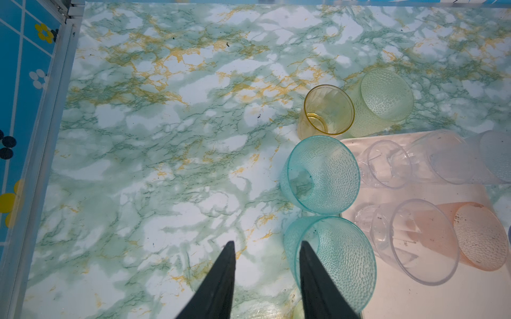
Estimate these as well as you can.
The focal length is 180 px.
<question>Which way should the teal tumbler at 357,270 slide to reach the nearer side edge of the photo, right or left?
(A) right
(B) left</question>
<answer>A</answer>
<question>Would the centre of the photo get closer to the tray at 474,295 if the tray at 474,295 were nudged slightly rightward?
(A) no
(B) yes</question>
<answer>A</answer>
